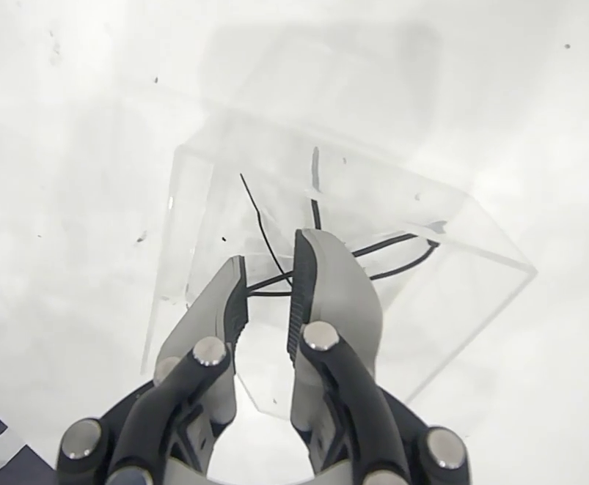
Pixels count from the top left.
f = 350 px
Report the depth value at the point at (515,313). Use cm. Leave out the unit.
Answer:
15.0
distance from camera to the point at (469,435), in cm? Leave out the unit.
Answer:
19.6
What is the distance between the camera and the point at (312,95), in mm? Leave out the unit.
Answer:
110
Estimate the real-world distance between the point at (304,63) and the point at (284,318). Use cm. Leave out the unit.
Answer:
10.1
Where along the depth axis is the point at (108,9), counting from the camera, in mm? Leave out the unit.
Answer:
98
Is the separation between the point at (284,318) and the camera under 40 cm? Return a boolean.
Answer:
True
